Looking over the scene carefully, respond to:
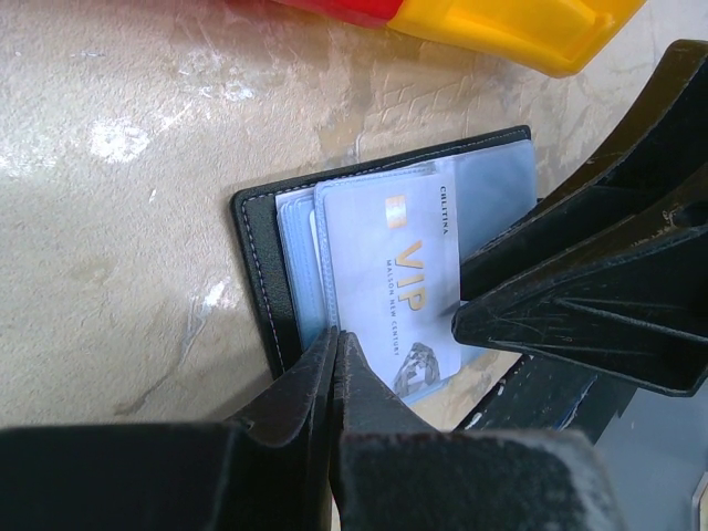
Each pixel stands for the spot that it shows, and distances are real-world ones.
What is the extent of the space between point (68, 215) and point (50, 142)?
17 mm

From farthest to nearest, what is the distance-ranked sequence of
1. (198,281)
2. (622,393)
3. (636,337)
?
(622,393) > (636,337) > (198,281)

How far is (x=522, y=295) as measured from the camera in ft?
0.47

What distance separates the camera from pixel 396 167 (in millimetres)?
165

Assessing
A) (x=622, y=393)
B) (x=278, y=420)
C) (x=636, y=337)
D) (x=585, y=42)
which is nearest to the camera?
(x=278, y=420)

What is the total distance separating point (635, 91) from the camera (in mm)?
322

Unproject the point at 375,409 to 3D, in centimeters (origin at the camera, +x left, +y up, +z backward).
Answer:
(-0.3, -2.7, -8.3)

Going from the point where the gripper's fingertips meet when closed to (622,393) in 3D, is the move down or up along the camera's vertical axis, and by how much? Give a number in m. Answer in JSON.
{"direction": "down", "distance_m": 0.073}

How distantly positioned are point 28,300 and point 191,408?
0.05 metres

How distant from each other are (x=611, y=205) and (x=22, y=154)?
179mm

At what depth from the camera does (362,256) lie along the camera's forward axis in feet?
0.49

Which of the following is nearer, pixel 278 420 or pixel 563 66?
pixel 278 420

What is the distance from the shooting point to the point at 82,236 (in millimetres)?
108

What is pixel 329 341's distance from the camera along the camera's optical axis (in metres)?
0.13

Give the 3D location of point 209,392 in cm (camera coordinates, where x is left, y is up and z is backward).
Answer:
(4.6, -3.8, -13.2)

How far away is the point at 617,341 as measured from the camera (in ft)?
0.49

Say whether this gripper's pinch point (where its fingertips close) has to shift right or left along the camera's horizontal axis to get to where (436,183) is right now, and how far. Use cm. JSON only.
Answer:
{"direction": "right", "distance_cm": 3.7}

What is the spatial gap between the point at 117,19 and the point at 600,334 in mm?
173

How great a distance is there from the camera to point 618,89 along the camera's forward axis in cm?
30.4

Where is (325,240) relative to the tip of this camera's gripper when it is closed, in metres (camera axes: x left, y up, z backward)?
(0.004, 0.034, 0.005)

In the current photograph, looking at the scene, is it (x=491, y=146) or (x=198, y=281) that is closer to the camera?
(x=198, y=281)

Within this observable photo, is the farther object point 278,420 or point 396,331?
point 396,331

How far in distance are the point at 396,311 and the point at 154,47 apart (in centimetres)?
11.2

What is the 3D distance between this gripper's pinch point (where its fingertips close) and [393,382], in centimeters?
3.4

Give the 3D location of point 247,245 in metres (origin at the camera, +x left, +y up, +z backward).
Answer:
(0.035, 0.007, -0.132)

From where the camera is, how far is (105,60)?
0.353 feet
